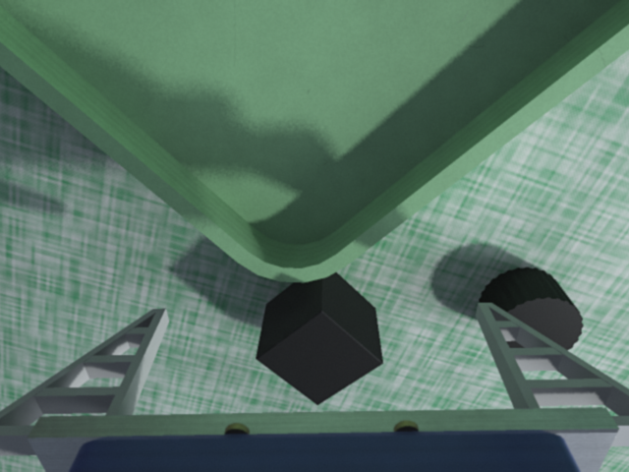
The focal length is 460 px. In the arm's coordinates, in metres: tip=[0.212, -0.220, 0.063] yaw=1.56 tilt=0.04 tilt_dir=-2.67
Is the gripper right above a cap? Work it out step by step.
Cap: pixel (536, 304)
Spot straight below the gripper: (323, 254)
Error right in the image ≈ 0.072 m
Error up in the image ≈ -0.008 m
Image right, in the arm's axes = (cos(yaw), sin(yaw)) = (cos(1.56), sin(1.56)) = (0.011, 1.000)
Image up, in the arm's axes = (-sin(yaw), cos(yaw)) = (-1.000, 0.011)
Move = error right · image right + error up · image up = 0.072 · (0.011, 1.000) + (-0.008) · (-1.000, 0.011) = (0.009, 0.072) m
Target = tip + move = (0.212, -0.220) + (0.009, 0.072) = (0.221, -0.148) m
Length of the move = √(0.009² + 0.072²) = 0.073 m
Lined up (within 0.02 m)? 0.073 ≥ 0.02, so no
